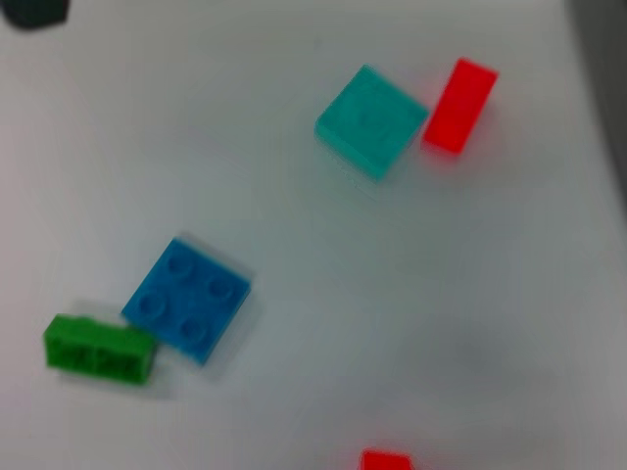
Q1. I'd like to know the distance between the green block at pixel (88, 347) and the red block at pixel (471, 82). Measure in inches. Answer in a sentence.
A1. The straight-line distance between the green block at pixel (88, 347) and the red block at pixel (471, 82) is 6.2 in.

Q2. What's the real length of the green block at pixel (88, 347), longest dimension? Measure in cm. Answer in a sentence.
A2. Along its longest axis, the green block at pixel (88, 347) measures 3.3 cm.

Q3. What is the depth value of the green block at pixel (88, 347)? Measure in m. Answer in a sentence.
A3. Relative to the camera, the green block at pixel (88, 347) sits at a depth of 0.187 m.

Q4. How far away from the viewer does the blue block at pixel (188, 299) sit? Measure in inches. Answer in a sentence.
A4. From the viewpoint of this photo, the blue block at pixel (188, 299) is 7.6 in away.

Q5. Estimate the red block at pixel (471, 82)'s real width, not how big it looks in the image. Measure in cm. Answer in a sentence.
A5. The real-world width of the red block at pixel (471, 82) is close to 1.5 cm.

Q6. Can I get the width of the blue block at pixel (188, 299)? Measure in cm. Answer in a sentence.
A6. The width across the blue block at pixel (188, 299) works out to 3.1 cm.

